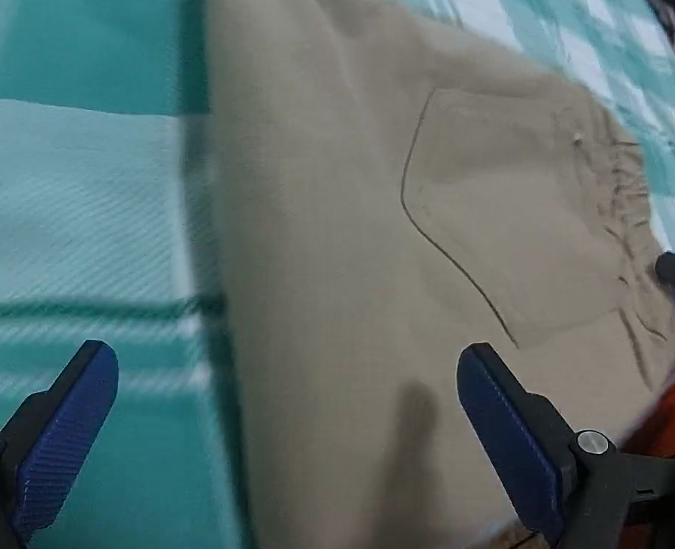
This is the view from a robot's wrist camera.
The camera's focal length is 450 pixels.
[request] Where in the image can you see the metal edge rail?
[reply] Metal edge rail not visible
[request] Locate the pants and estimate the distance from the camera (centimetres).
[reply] column 401, row 191, 17.4 cm
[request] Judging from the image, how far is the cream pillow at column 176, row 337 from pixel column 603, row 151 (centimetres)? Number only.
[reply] Not in this picture
